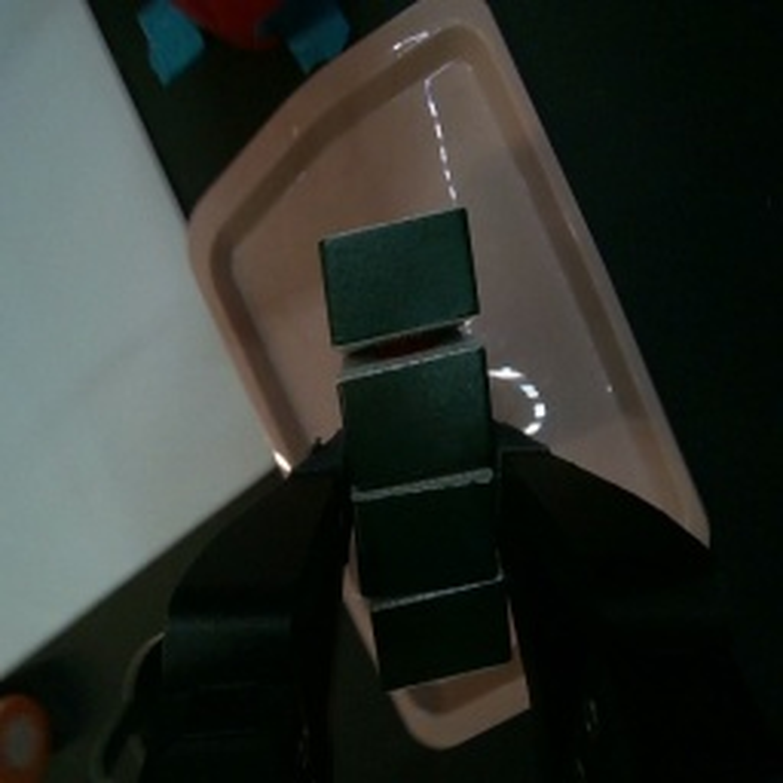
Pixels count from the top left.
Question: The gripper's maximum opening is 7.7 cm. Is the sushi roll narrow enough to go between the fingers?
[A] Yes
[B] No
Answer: [A]

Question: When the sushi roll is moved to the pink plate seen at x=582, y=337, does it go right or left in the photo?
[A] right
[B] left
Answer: [A]

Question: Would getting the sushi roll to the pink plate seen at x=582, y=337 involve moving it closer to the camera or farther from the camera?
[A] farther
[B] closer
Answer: [A]

